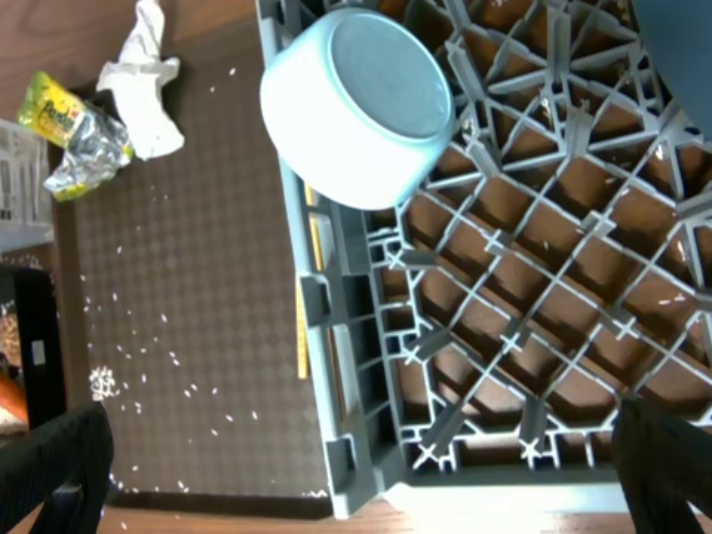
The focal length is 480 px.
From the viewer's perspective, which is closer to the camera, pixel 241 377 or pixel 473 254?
pixel 473 254

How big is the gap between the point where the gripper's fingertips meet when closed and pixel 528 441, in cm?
19.4

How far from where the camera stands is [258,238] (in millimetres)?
405

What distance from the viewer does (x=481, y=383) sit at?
0.33m

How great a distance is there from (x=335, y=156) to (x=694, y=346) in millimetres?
238

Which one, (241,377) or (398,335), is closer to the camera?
(398,335)

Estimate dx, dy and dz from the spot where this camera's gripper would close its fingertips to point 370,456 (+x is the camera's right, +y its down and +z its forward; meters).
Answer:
(0.007, 0.085, 0.208)

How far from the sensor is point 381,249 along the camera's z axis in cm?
35.2

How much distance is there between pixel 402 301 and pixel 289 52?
0.18m

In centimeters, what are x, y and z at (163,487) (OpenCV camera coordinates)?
(-17.6, 20.2, 44.4)

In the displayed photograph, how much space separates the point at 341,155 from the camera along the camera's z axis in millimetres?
252

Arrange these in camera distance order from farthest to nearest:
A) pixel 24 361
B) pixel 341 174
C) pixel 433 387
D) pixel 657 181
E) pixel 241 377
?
pixel 24 361 → pixel 241 377 → pixel 433 387 → pixel 657 181 → pixel 341 174

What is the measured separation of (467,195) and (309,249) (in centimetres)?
12.2

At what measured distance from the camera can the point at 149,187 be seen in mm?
453

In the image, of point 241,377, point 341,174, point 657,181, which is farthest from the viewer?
point 241,377

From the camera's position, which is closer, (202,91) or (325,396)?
(325,396)

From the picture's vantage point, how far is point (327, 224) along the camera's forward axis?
1.010 feet

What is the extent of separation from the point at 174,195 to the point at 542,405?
0.35 meters

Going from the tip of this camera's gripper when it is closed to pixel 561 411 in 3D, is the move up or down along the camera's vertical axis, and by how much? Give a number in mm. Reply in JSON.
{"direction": "down", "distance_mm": 60}

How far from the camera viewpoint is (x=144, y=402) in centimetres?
45.3

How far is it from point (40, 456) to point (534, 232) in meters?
0.30

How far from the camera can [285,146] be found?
259mm

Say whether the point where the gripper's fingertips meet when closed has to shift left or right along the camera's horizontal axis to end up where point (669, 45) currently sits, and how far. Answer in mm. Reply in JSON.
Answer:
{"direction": "right", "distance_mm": 118}

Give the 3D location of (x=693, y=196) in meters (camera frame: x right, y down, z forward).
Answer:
(0.195, -0.041, 0.270)

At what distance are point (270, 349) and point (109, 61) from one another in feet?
0.97

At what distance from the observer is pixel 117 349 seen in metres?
0.47

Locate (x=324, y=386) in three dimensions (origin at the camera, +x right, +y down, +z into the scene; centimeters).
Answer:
(-1.8, 6.8, 27.5)
